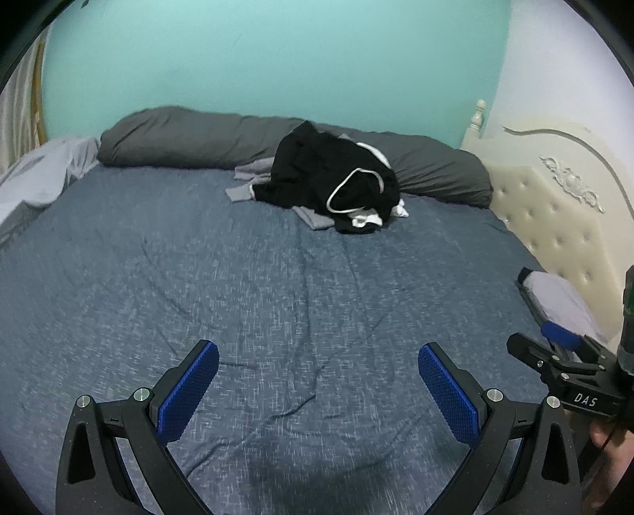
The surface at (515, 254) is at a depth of 29 in.
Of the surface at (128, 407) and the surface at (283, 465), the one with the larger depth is the surface at (283, 465).
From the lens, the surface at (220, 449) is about 9 in away.
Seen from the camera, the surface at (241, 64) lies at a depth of 31 in.
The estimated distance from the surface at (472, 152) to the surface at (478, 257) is 32 in.
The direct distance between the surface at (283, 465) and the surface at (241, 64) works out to 53 in.
